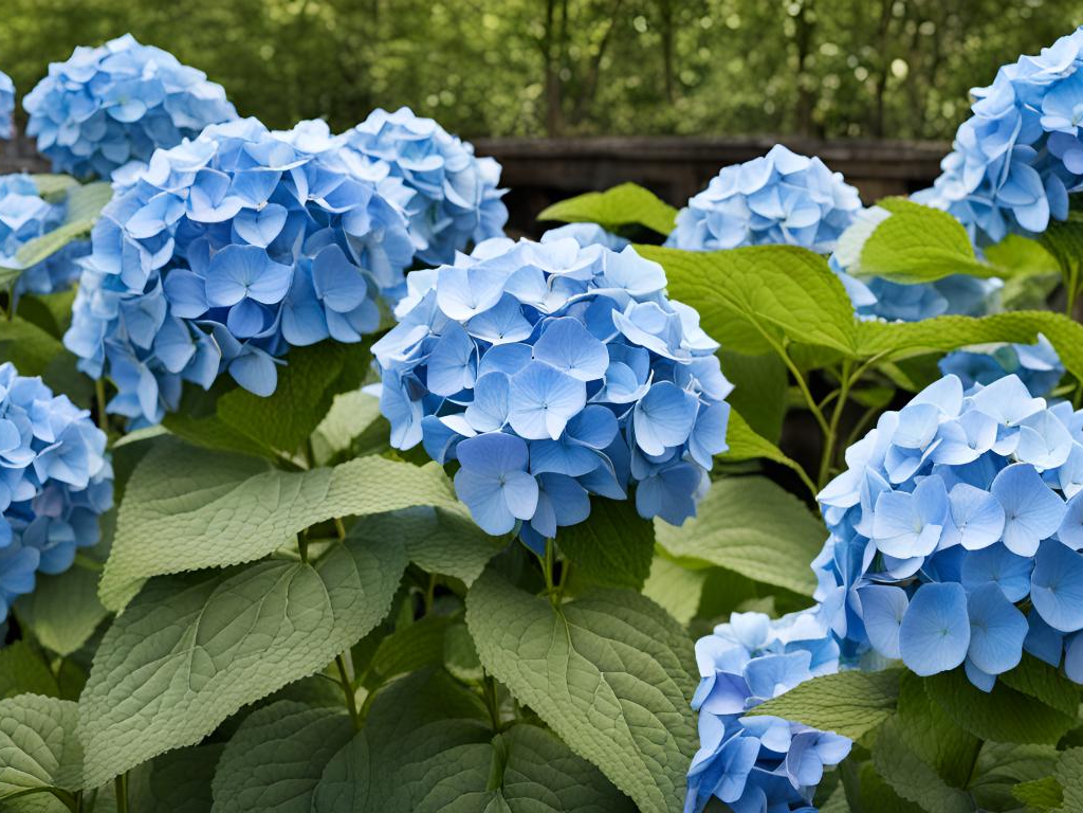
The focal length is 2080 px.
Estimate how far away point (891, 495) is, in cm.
93.3
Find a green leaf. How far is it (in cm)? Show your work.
Pixel: (242, 510)
Edge pixels: (116, 533), (441, 473)
Size in the image = √((441 - 116)² + (533 - 473)²) = 330 px
Actual size ≈ 16.8 cm
Distance = focal length × actual size / size in the image = 2080 × 16.8 / 330 = 105.9 cm
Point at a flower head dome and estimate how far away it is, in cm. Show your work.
Pixel: (554, 383)
Edge pixels: (387, 335), (722, 434)
Size in the image = √((722 - 387)² + (434 - 335)²) = 349 px
Actual size ≈ 16.6 cm
Distance = focal length × actual size / size in the image = 2080 × 16.6 / 349 = 98.9 cm
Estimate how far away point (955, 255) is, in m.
1.265
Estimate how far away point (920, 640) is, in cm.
92.9
